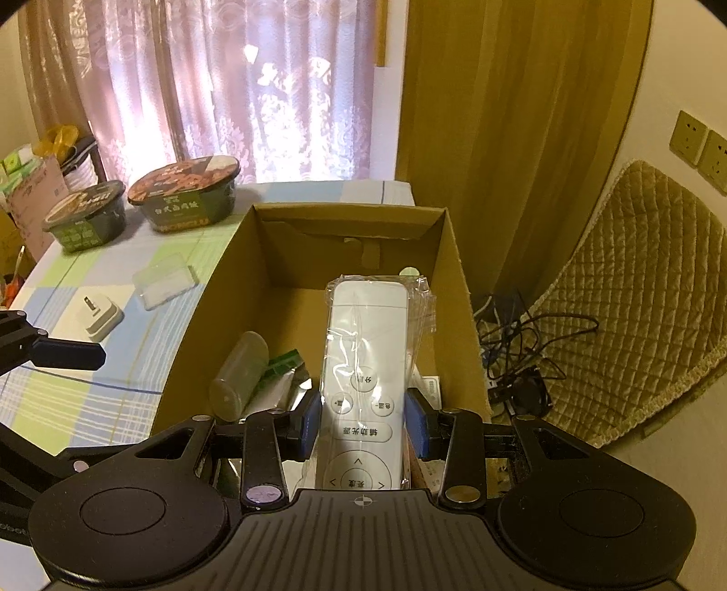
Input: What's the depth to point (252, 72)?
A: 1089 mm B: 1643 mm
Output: A
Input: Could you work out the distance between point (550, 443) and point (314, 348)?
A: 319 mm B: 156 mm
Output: A
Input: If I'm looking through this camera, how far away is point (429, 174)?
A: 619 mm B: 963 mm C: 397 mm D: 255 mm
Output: A
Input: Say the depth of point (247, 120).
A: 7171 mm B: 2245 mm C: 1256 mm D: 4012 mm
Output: C
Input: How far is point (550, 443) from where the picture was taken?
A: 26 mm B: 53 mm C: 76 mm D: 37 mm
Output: C
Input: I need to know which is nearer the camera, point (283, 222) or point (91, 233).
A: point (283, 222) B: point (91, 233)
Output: A
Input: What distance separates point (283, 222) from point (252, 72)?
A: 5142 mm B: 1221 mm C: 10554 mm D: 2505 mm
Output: B
